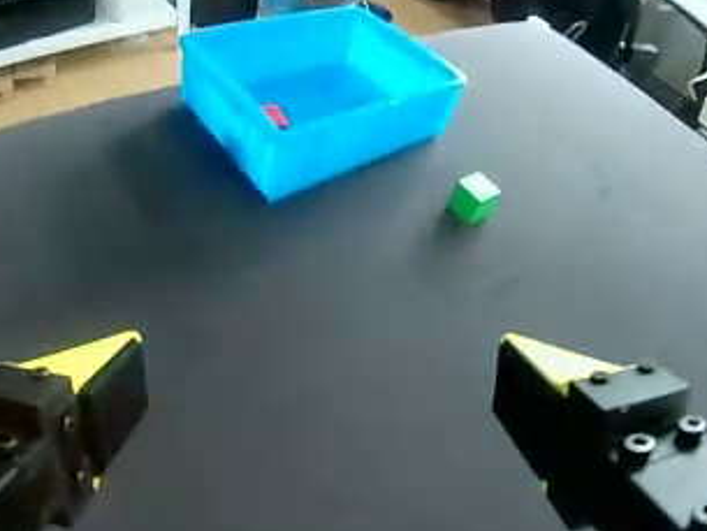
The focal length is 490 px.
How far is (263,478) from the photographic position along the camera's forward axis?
0.249 meters

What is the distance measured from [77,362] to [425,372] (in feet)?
0.827

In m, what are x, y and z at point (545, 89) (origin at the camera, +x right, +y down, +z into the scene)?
(0.284, -0.243, 0.636)

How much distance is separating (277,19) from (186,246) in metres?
0.252

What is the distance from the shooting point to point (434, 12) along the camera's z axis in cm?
257.1

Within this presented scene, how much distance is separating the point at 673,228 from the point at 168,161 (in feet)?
1.799

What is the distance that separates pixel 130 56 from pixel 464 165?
169.8 centimetres

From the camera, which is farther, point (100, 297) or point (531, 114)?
point (531, 114)

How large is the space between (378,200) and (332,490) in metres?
0.239

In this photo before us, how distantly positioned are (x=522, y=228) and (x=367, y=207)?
14.6 centimetres

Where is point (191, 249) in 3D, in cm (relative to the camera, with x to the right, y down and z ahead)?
(-11.4, -0.9, 33.2)

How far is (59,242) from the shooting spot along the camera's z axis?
303mm

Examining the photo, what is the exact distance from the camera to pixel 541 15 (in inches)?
63.36

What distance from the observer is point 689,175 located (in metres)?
0.591

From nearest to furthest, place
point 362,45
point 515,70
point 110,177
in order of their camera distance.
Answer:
point 110,177 → point 362,45 → point 515,70

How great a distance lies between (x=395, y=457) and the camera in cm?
27.3

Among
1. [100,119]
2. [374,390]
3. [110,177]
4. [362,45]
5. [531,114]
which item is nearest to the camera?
[374,390]

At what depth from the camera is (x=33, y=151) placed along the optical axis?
34.6cm

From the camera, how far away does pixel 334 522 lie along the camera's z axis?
0.242 metres

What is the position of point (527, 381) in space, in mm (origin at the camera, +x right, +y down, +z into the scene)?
(37, 26, 100)

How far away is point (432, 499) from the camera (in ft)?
0.858

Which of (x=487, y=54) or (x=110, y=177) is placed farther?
(x=487, y=54)
